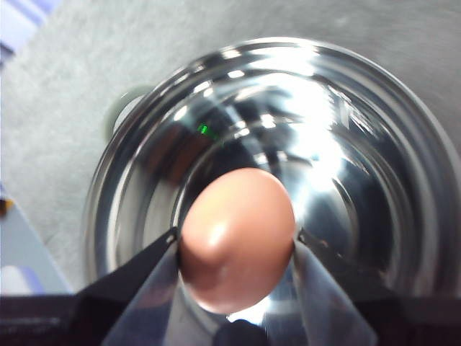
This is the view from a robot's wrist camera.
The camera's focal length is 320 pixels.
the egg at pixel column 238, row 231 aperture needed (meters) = 0.041
